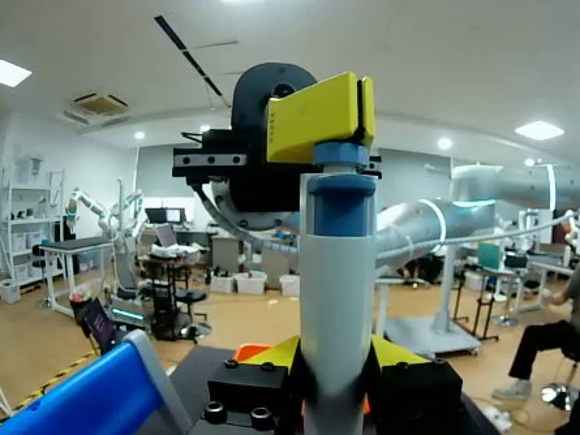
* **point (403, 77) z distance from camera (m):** 2.51
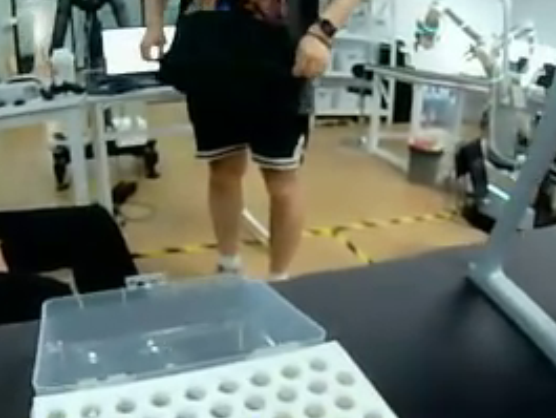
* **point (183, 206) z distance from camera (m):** 2.45
